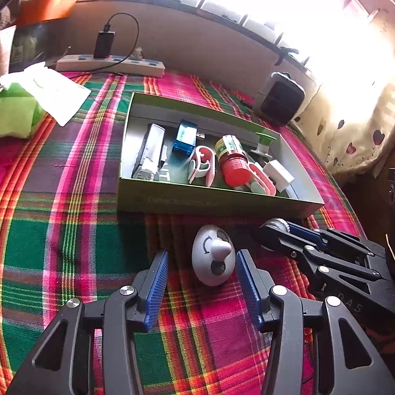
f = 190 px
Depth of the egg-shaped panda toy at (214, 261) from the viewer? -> ~11.7 centimetres
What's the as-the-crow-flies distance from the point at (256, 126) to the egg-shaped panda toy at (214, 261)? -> ~23.4 centimetres
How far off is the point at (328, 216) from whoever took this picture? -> ~27.1 centimetres
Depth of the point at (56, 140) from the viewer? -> ~15.0 centimetres
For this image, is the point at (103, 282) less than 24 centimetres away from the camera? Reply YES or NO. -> YES
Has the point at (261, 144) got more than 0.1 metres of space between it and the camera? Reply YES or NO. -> YES
